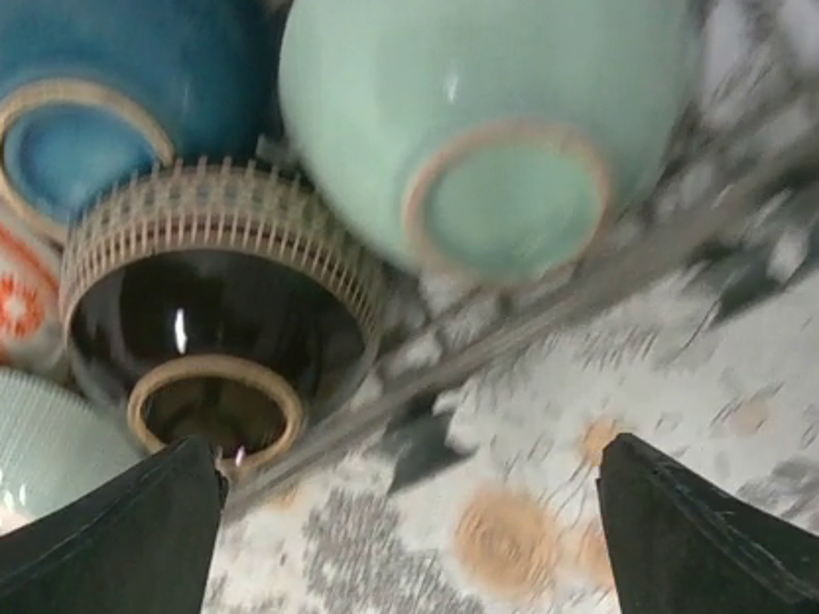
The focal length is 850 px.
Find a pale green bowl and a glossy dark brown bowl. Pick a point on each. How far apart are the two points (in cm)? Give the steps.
Pale green bowl: pixel (493, 36), depth ≈ 18.9 cm
Glossy dark brown bowl: pixel (221, 282), depth ≈ 23.1 cm
Offset across the image ≈ 8.7 cm
Depth offset = 23.1 - 18.9 = 4.2 cm
Straight-line distance = √(offset across the image² + depth offset²) = √(8.7² + 4.2²) = 9.7 cm
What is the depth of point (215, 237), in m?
0.23
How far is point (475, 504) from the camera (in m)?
0.32
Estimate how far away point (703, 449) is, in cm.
27.8
